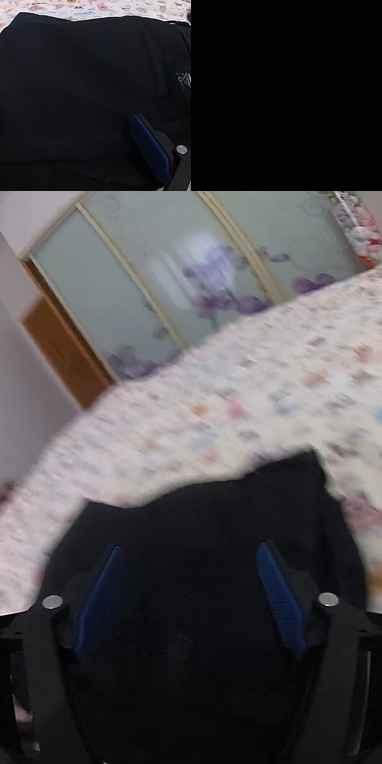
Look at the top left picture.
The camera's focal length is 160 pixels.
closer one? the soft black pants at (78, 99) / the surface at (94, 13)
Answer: the soft black pants at (78, 99)
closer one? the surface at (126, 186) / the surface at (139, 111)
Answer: the surface at (126, 186)
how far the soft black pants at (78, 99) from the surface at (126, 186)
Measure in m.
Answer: 0.080 meters
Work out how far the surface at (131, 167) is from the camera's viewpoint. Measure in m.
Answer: 0.108 meters
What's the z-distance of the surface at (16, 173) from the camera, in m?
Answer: 0.097 meters
